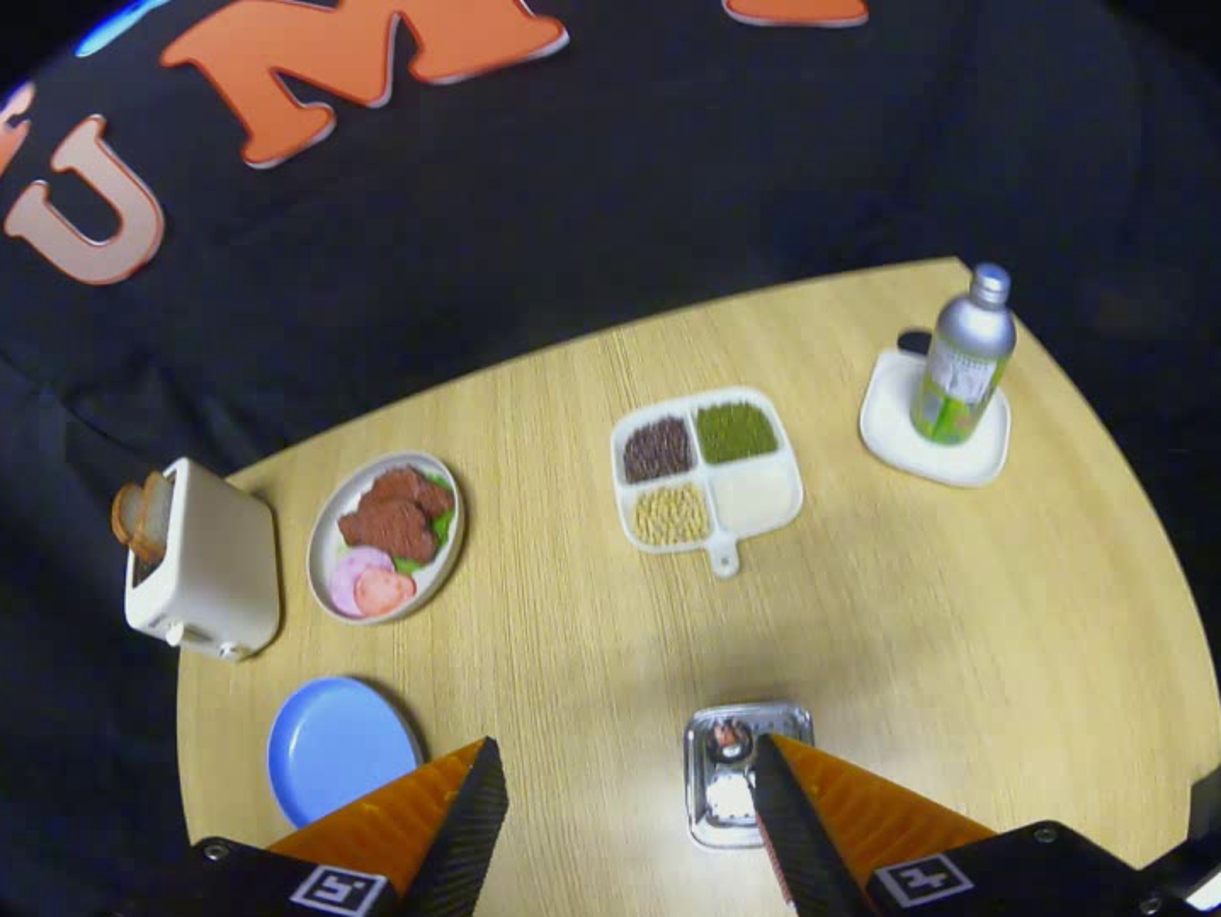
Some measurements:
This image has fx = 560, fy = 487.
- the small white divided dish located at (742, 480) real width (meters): 0.155
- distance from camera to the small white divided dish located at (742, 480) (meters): 0.444
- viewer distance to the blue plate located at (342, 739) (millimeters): 425
